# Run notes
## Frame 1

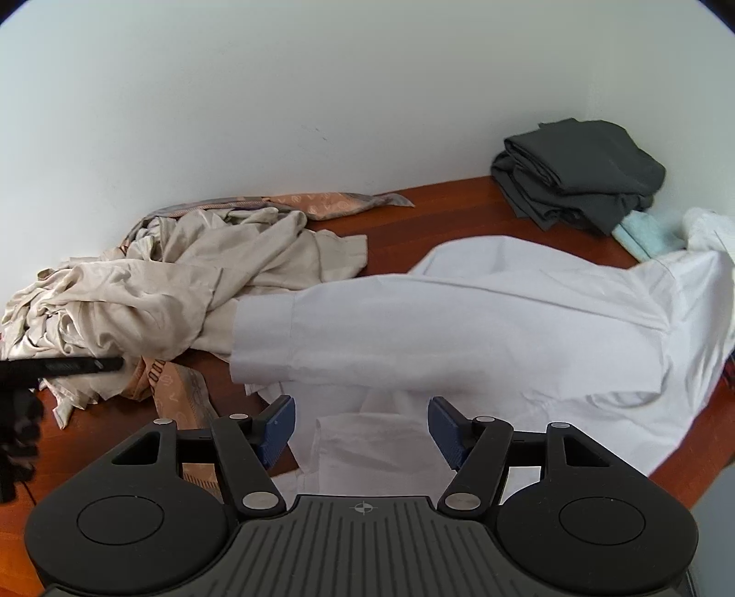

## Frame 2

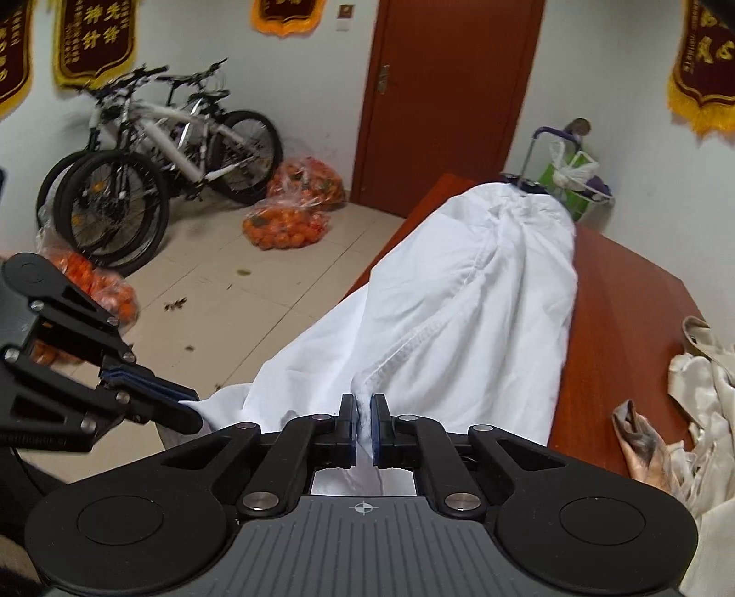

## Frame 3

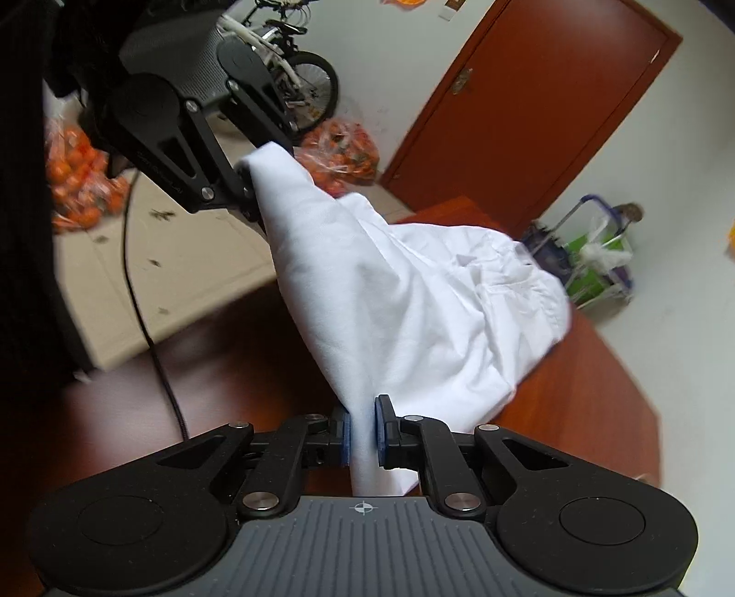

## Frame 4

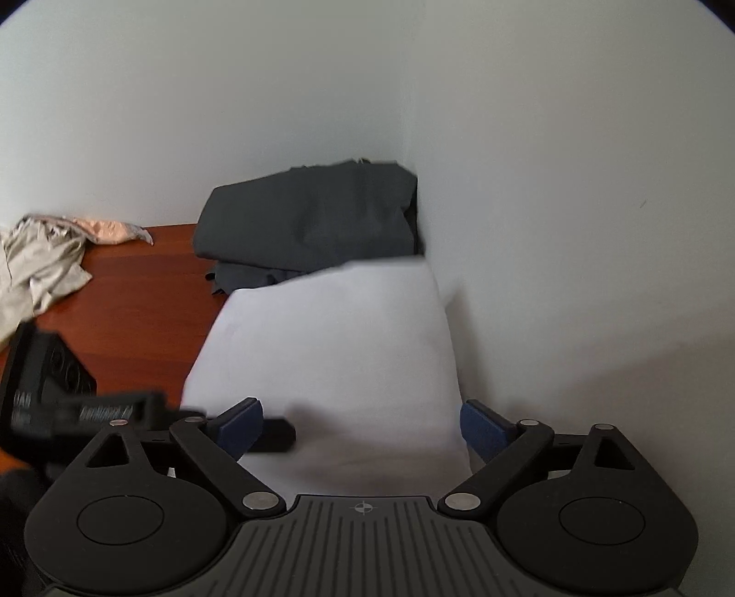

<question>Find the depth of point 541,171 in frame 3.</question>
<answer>160 cm</answer>
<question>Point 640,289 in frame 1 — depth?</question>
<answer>34 cm</answer>
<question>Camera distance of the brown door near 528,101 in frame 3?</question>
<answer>144 cm</answer>
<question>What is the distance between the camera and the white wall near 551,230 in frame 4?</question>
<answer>19 cm</answer>
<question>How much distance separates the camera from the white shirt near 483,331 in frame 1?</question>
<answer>32 cm</answer>
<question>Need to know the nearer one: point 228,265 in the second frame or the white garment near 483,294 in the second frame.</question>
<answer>The white garment near 483,294 in the second frame</answer>
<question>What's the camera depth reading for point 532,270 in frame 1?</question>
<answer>34 cm</answer>
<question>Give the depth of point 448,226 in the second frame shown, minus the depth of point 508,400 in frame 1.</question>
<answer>8 cm</answer>
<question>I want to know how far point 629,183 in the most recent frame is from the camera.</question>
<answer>12 cm</answer>
